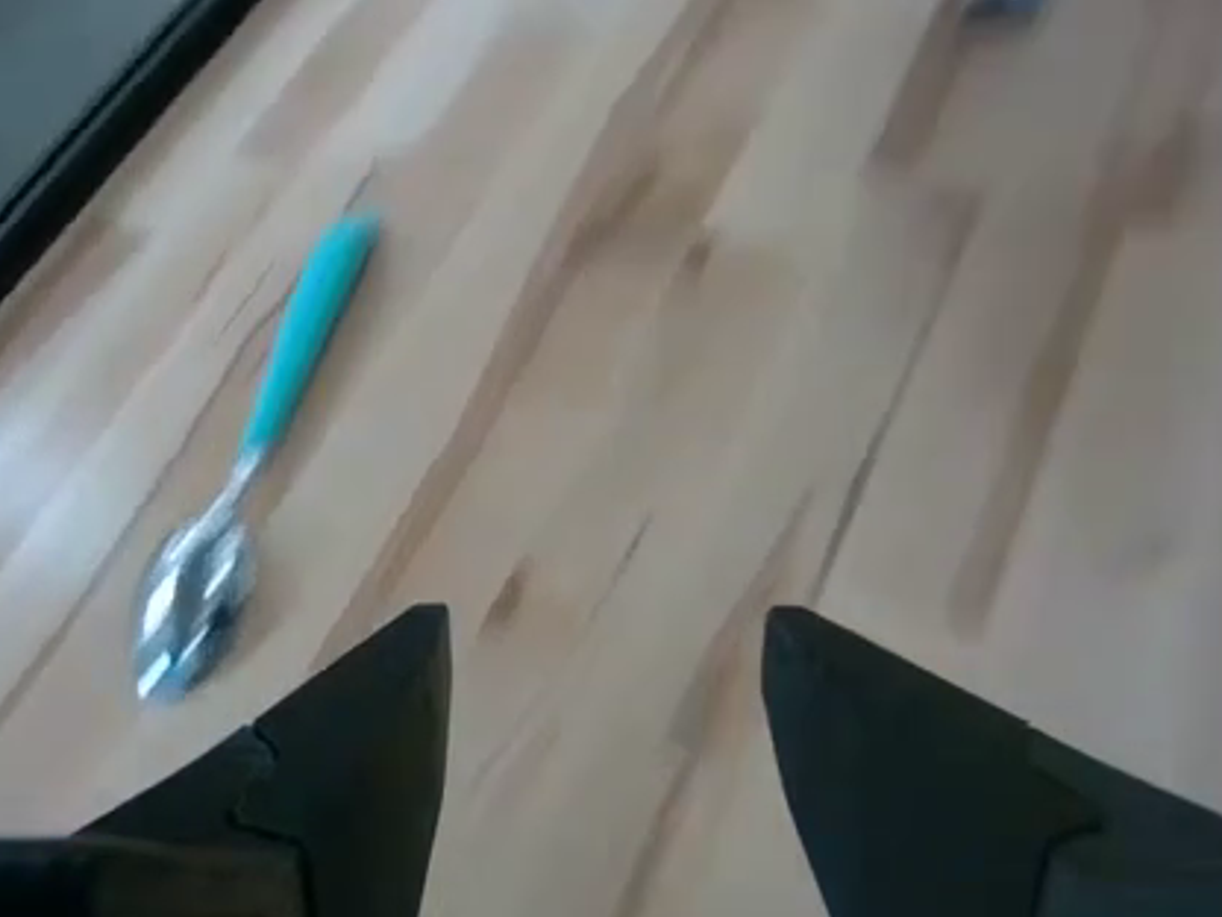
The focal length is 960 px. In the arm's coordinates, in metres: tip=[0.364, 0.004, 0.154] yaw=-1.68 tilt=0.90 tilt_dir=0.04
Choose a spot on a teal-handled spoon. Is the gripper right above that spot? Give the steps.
Teal-handled spoon: pixel (198, 586)
Where the gripper would land: (685, 869)
Gap right in the image ≈ -0.149 m
Gap up in the image ≈ 0.090 m
Image right, in the arm's axes = (cos(yaw), sin(yaw)) = (cos(-1.68), sin(-1.68)) = (-0.109, -0.994)
Image up, in the arm's axes = (-sin(yaw), cos(yaw)) = (0.994, -0.109)
Move = gap right * image right + gap up * image up = -0.149 * (-0.109, -0.994) + 0.090 * (0.994, -0.109) = (0.106, 0.138) m
New position = tip + move = (0.364, 0.004) + (0.106, 0.138) = (0.470, 0.142) m
Length of the move = sqrt(0.106^2 + 0.138^2) = 0.174 m
Lined up (within 0.02 m)? 0.174 >= 0.02, so no
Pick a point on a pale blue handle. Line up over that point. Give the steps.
Pale blue handle: pixel (333, 265)
Where the gripper would land: (685, 869)
Gap right in the image ≈ -0.112 m
Gap up in the image ≈ 0.216 m
Image right, in the arm's axes = (cos(yaw), sin(yaw)) = (cos(-1.68), sin(-1.68)) = (-0.109, -0.994)
Image up, in the arm's axes = (-sin(yaw), cos(yaw)) = (0.994, -0.109)
Move = gap right * image right + gap up * image up = -0.112 * (-0.109, -0.994) + 0.216 * (0.994, -0.109) = (0.227, 0.088) m
New position = tip + move = (0.364, 0.004) + (0.227, 0.088) = (0.591, 0.092) m
Length of the move = sqrt(0.227^2 + 0.088^2) = 0.243 m
Lined up before the move (within 0.02 m)? 0.243 >= 0.02, so no
